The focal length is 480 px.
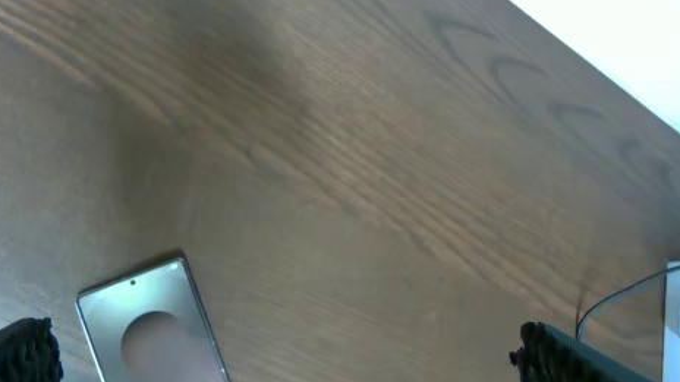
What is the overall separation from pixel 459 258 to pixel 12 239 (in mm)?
390

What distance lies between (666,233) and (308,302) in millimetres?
556

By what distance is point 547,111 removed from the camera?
1.992 feet

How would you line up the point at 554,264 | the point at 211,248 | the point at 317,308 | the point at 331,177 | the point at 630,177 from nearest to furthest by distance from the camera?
the point at 211,248 < the point at 317,308 < the point at 331,177 < the point at 554,264 < the point at 630,177

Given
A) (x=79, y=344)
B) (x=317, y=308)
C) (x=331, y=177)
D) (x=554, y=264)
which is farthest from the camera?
(x=554, y=264)

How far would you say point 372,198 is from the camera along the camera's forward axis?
451 mm

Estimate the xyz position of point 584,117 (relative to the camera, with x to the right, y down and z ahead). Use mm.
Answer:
(315, -96, 644)

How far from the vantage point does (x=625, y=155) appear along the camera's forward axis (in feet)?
2.21

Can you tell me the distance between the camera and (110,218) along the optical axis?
0.33 metres

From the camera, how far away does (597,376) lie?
2.99 inches

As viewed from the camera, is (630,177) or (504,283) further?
(630,177)

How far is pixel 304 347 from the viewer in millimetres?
391

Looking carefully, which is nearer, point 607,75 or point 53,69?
point 53,69

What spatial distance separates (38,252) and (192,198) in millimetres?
112

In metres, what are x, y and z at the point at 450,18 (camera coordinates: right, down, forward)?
(0.124, -0.197, 0.548)

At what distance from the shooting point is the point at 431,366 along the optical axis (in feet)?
1.48

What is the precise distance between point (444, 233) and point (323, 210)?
5.44 inches

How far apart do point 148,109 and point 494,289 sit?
0.38m

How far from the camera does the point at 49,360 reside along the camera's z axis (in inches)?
3.47

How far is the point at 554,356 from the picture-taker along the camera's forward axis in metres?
0.09

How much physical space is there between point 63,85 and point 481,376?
45.2 cm

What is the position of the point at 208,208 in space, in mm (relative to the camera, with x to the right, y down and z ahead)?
(-104, 14, 370)

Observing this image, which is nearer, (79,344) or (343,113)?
(79,344)
